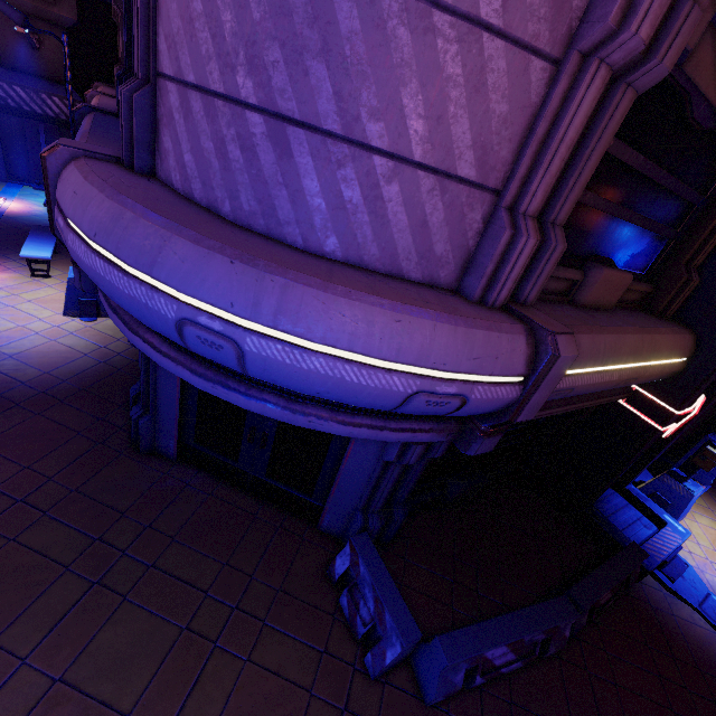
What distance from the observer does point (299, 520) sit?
625cm

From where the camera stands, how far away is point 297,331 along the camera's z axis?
2.91 meters

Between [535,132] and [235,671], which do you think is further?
[235,671]

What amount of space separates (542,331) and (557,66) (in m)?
2.19

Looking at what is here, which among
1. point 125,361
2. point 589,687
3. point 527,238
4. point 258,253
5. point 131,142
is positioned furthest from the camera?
point 125,361

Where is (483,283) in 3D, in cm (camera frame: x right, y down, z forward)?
(128, -76, 363)

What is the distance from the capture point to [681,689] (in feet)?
18.8

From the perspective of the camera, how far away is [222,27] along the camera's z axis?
3.00 m

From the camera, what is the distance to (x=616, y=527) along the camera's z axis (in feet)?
25.6

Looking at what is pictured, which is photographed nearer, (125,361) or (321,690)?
(321,690)

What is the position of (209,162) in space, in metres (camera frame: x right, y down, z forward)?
(-1.46, -1.92, 3.53)

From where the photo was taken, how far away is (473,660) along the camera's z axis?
15.2 ft

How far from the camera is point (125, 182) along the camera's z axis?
144 inches

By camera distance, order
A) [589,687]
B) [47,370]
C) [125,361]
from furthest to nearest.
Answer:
[125,361] → [47,370] → [589,687]

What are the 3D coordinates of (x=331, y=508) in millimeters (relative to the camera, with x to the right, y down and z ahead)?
(-433, 2478, 5895)

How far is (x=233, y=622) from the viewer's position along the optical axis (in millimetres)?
4758

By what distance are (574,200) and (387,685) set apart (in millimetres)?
6233

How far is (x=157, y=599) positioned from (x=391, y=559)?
11.6ft

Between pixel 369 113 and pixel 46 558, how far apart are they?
6.55 meters

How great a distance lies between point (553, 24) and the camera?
8.97 ft

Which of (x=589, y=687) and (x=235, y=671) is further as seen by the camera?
(x=589, y=687)

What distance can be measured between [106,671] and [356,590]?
3.02 meters

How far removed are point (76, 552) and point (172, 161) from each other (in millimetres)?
5235
